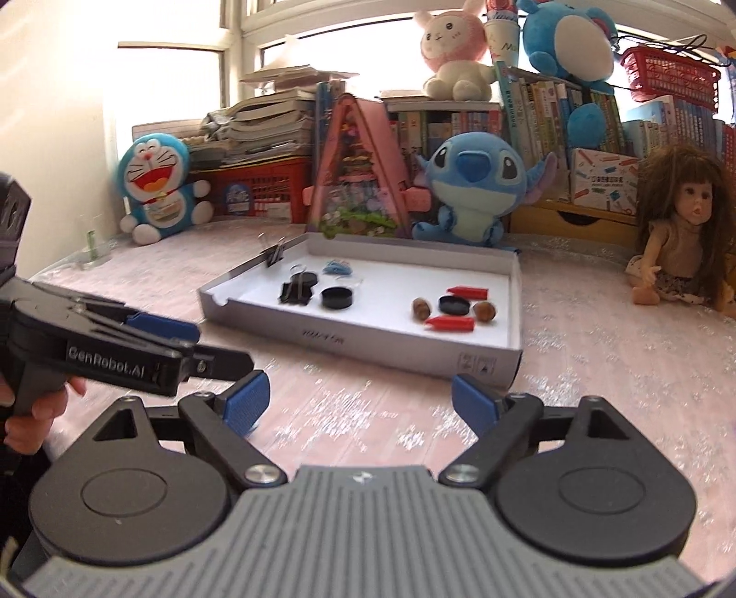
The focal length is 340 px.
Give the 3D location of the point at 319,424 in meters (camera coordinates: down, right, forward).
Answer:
(0.084, -0.028, 0.207)

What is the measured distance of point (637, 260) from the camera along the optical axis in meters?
0.375

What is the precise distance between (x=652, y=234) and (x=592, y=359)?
0.274m

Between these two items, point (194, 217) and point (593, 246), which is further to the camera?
point (194, 217)

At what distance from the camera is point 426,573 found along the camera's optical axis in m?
0.034

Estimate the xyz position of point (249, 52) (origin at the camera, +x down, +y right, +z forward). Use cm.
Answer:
(-72.4, -34.5, 80.3)

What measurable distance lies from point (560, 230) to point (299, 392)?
0.469 m

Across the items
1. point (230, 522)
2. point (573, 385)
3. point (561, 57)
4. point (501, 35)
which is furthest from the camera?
point (501, 35)

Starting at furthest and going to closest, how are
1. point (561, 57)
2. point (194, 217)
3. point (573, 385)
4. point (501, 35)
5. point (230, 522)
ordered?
point (194, 217) → point (501, 35) → point (561, 57) → point (573, 385) → point (230, 522)

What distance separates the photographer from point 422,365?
245 millimetres

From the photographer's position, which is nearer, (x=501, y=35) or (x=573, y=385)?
(x=573, y=385)

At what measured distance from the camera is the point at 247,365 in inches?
7.41

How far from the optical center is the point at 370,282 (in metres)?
0.402

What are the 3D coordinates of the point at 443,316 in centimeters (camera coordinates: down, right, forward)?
(2.1, 7.2, 30.5)

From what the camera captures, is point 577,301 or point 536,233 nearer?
point 577,301

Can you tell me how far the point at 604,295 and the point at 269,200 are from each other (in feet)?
2.061

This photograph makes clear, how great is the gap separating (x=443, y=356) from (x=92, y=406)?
28.1cm

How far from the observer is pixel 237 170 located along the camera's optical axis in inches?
26.61

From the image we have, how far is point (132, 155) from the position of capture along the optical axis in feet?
1.830

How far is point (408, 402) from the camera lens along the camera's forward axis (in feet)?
0.734

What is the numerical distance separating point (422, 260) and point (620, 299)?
27.1cm

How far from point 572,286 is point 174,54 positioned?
3.400ft

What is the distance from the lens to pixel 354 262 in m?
0.465
